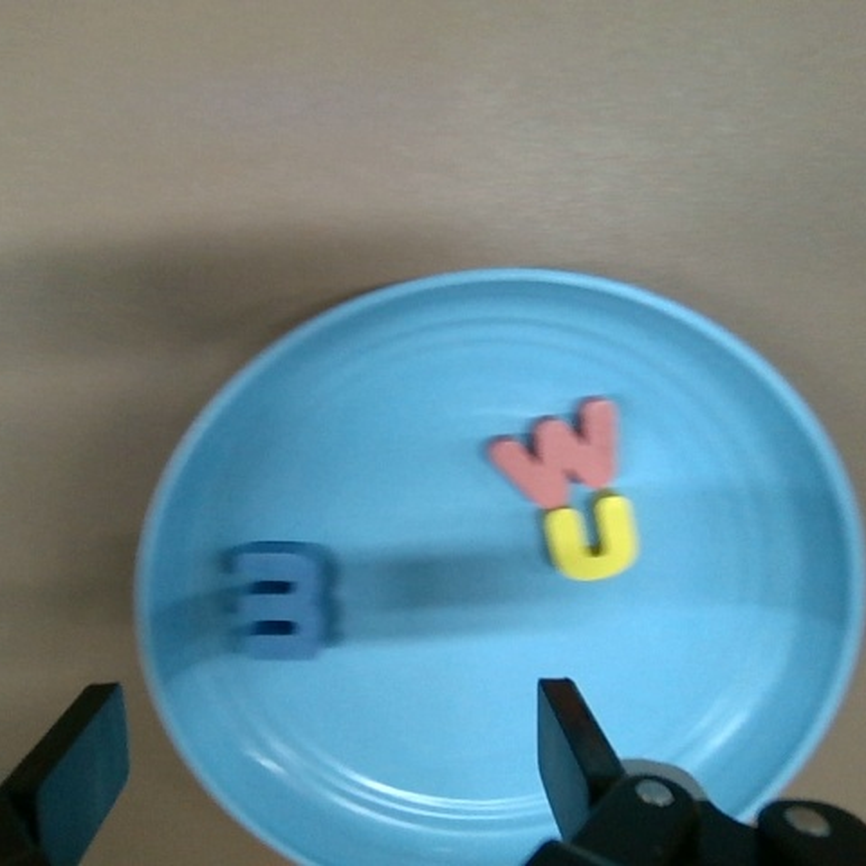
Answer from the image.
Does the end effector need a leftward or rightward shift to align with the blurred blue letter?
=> I'd say left.
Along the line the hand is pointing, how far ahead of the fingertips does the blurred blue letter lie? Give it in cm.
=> 4.5cm from the fingertips.
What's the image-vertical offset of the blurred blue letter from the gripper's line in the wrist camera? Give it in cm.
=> Jog 0.5cm up.
